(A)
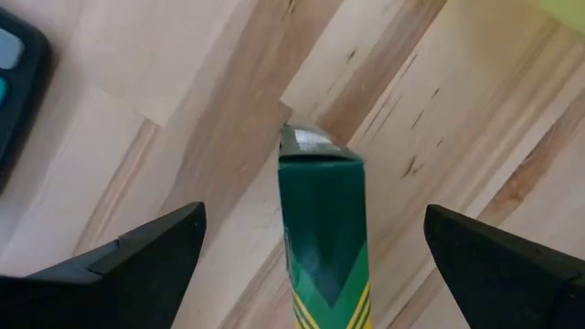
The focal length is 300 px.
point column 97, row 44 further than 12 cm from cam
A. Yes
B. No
A.
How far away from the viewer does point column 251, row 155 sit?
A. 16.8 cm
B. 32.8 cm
A.
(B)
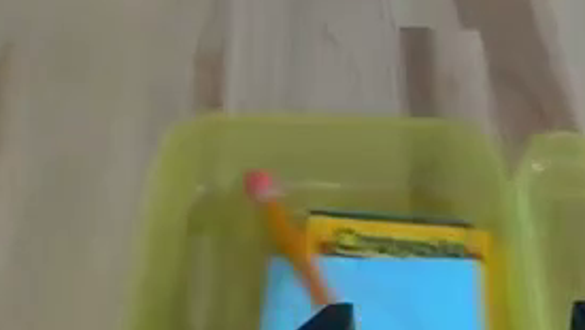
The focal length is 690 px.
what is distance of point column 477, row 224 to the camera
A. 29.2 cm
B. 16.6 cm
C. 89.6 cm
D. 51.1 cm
A.
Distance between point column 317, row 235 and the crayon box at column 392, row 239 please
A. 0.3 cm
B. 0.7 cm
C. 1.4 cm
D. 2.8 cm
D.
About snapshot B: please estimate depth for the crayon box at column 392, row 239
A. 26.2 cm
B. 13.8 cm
A.
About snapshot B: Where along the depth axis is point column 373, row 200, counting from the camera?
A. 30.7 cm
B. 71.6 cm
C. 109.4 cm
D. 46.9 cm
A.
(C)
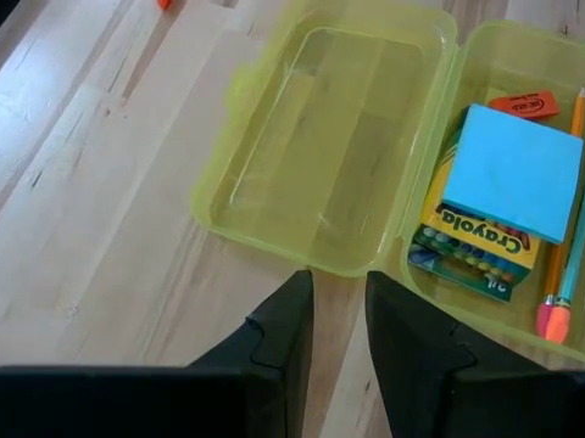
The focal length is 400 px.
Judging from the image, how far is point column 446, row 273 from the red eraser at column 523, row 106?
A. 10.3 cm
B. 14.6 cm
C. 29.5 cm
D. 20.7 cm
B.
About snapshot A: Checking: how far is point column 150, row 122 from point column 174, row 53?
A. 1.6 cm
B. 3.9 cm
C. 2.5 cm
B.
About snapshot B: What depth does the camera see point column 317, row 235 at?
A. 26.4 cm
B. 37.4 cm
A.
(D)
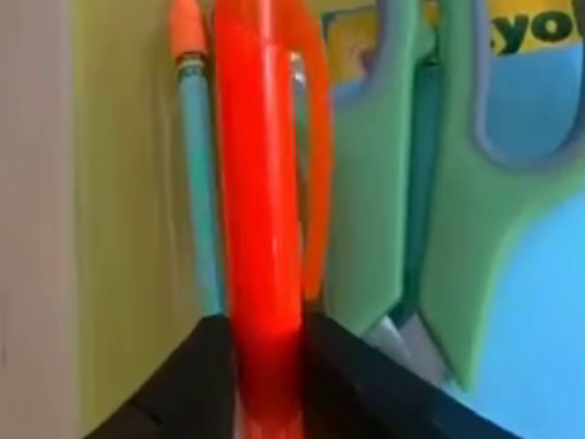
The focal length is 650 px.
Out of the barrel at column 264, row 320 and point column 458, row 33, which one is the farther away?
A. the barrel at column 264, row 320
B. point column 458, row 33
B.
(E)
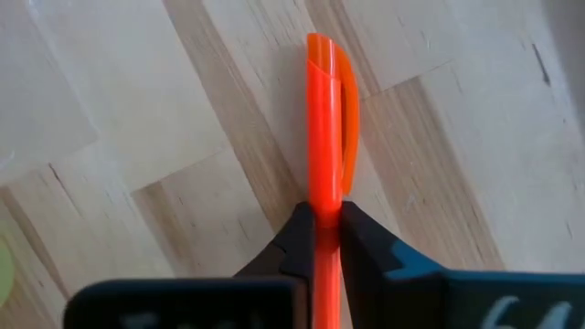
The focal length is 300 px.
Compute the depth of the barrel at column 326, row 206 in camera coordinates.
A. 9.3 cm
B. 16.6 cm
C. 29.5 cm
A.
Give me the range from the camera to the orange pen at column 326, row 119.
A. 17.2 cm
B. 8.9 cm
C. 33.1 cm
B.
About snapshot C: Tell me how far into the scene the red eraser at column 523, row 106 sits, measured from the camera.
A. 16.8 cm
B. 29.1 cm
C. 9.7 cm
B.
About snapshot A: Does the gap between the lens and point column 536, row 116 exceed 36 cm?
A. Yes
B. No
B.
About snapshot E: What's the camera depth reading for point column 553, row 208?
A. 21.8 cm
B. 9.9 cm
B.
